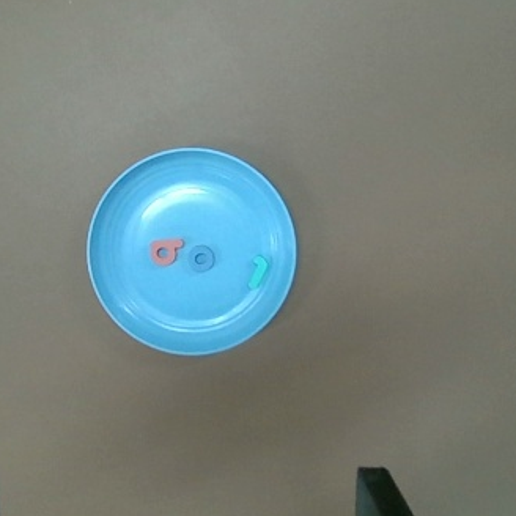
Q: Hey, is the hand aimed at the blue plate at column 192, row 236 to within about 3 centimeters?
A: No.
